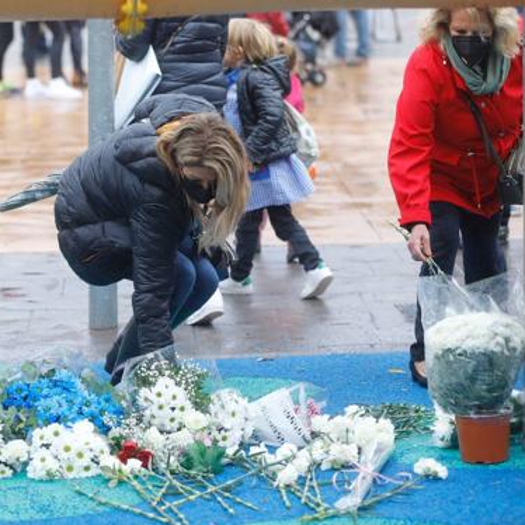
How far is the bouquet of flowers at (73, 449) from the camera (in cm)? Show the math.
Endpoints: (29, 450), (110, 450)
Actual size ~ 28.0 cm
Apparent size = 110 - 29 = 81 px
Focal length ~ 1490 px
Distance from the camera = focal length * actual size / apparent size = 1490 * 28.0 / 81 = 515.1 cm
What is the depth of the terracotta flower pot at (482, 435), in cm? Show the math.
Endpoints: (457, 437), (510, 437)
Actual size ~ 18.3 cm
Apparent size = 510 - 457 = 53 px
Distance from the camera = focal length * actual size / apparent size = 1490 * 18.3 / 53 = 514.5 cm
